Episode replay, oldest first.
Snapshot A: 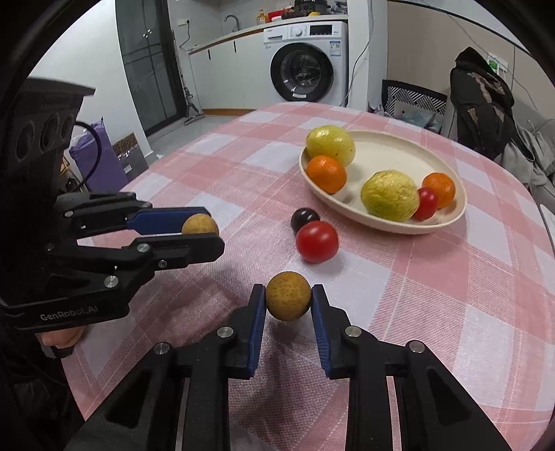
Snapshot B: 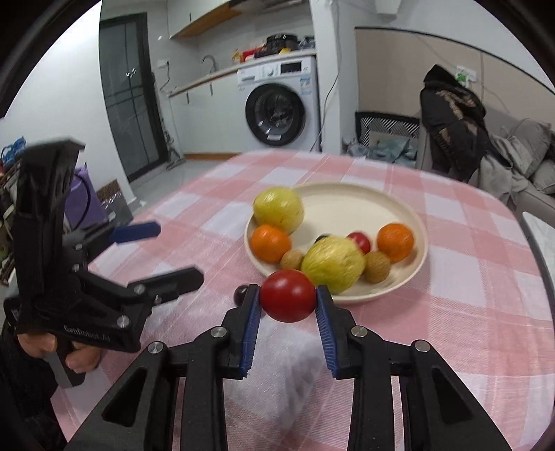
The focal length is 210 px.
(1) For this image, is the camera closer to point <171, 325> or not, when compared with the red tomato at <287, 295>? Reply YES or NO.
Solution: NO
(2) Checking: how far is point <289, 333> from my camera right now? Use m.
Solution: ~0.167 m
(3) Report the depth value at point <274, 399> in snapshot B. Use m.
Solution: ~0.122 m
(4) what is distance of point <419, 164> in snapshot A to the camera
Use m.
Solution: ~0.249 m
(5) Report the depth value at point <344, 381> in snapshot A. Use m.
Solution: ~0.109 m
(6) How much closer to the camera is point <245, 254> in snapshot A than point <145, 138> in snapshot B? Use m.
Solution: 1.770 m
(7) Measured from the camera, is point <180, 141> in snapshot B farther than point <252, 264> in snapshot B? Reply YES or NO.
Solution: YES
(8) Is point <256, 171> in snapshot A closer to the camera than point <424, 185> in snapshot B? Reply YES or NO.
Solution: YES
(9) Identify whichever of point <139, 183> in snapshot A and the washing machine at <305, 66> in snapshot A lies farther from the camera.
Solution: the washing machine at <305, 66> in snapshot A
